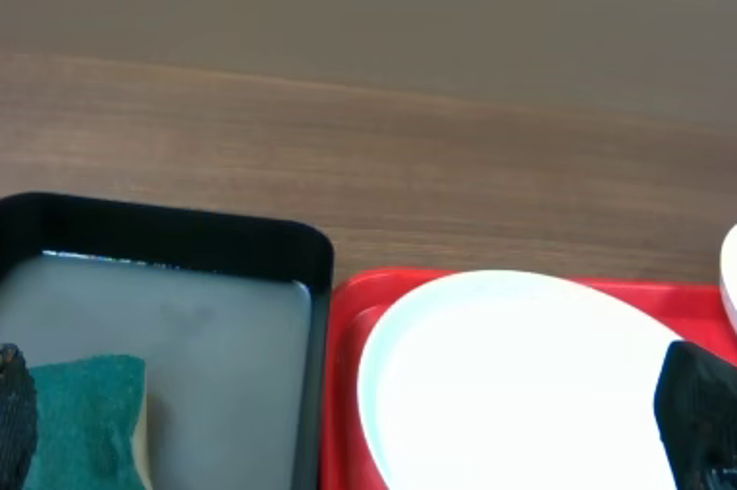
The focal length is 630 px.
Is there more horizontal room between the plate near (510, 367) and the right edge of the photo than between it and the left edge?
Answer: no
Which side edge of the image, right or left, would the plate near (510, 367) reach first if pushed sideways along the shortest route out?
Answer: right
